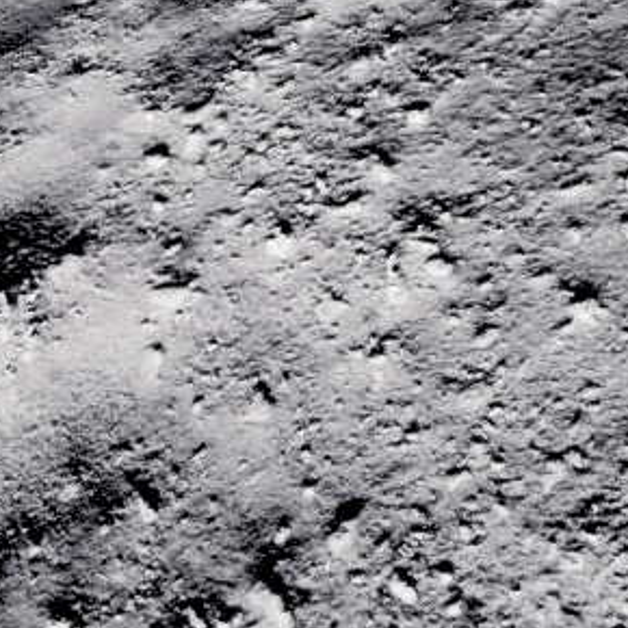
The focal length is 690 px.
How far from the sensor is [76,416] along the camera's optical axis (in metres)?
2.21

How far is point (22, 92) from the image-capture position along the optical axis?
9.63 feet

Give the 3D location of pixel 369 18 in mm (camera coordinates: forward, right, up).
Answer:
(2185, 181, 988)

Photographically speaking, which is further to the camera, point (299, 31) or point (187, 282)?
point (299, 31)

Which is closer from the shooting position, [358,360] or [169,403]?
[358,360]

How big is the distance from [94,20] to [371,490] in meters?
2.28

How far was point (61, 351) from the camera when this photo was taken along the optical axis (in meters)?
2.32

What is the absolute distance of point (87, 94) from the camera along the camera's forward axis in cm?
273

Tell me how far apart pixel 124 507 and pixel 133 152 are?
1.16 meters

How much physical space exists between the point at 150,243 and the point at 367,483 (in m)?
1.07

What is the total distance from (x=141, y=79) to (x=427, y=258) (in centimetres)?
144

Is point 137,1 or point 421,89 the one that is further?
point 137,1

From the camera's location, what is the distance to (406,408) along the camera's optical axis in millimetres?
1698

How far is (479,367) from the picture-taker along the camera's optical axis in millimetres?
1633

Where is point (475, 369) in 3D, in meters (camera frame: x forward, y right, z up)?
(1.64, 0.39, -0.12)

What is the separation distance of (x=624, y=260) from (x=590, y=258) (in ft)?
0.27

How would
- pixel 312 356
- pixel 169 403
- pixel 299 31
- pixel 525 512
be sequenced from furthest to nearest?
pixel 299 31 > pixel 169 403 > pixel 312 356 > pixel 525 512

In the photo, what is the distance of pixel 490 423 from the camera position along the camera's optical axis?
1579 millimetres

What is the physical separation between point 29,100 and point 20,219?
581mm

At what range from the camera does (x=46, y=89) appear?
287cm

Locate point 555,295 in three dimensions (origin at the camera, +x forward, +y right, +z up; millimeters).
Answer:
(1589, 573, 44)

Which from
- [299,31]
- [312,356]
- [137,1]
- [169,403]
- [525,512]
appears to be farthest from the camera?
[137,1]

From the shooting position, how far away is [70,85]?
2.81 meters
